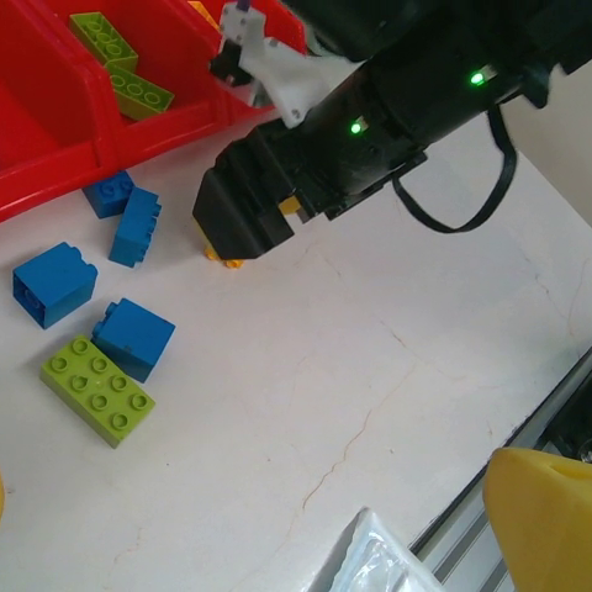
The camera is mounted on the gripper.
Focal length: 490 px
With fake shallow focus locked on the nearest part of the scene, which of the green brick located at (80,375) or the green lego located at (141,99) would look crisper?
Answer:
the green brick
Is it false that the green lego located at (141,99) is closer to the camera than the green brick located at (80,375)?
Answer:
yes
